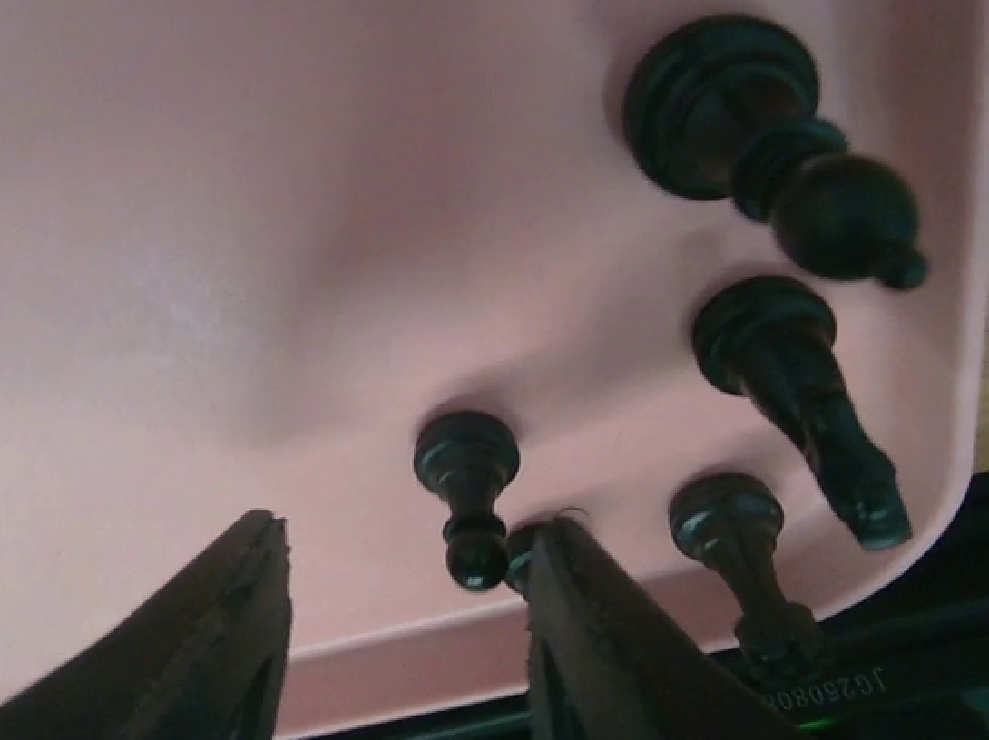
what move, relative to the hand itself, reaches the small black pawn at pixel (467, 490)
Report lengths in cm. right: 0.7, then up: 0.5, then forward: 0.8
